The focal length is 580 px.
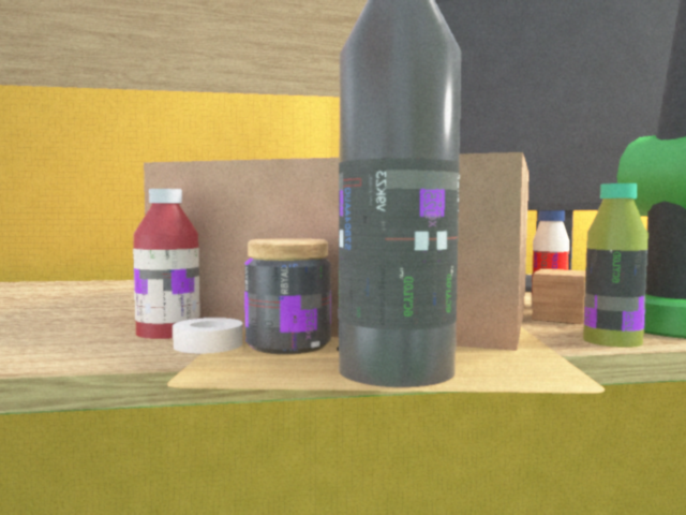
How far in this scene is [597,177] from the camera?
2.920 feet

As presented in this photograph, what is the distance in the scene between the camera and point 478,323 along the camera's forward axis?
0.511 meters

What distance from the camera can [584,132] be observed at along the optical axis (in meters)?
0.893

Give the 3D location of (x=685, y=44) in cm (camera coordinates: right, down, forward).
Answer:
(34.1, -21.2, 57.7)

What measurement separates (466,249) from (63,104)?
84.7cm

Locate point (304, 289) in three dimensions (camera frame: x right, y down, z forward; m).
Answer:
(-0.031, 0.026, 0.482)

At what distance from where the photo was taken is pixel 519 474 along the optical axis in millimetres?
1234

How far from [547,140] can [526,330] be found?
17.33 inches

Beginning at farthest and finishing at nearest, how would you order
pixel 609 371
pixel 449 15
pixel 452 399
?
pixel 452 399
pixel 449 15
pixel 609 371

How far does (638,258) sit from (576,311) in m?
0.126

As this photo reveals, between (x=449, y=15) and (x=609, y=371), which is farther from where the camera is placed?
(x=449, y=15)

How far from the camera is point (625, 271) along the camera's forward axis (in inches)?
20.15

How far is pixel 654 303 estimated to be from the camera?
0.566 metres

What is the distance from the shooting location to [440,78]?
38.7 cm

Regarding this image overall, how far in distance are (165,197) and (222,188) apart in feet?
0.188

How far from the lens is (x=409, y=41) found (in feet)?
1.242

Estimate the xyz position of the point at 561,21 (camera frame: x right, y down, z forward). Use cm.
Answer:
(33.7, -36.4, 89.6)

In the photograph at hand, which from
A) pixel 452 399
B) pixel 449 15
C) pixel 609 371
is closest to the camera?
pixel 609 371

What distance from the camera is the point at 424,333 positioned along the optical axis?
397 millimetres

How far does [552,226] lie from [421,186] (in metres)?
0.383

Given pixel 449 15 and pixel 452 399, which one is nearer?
pixel 449 15

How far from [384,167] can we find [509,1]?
2.246 feet
